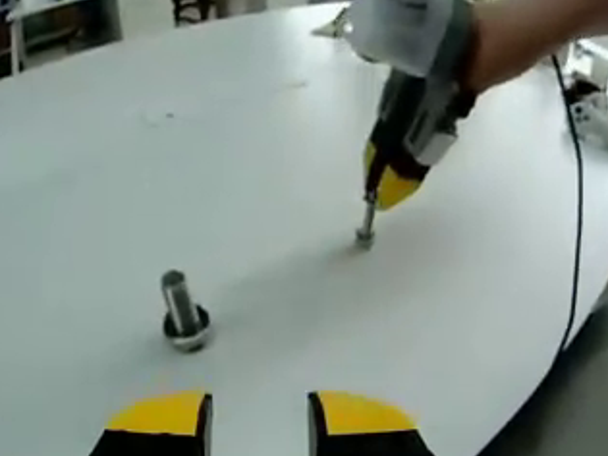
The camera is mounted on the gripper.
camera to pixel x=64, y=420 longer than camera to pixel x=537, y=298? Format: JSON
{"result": false}

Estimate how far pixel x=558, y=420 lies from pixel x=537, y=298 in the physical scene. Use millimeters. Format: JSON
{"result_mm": 125}

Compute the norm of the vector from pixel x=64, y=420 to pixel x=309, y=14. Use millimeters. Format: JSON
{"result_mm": 1258}

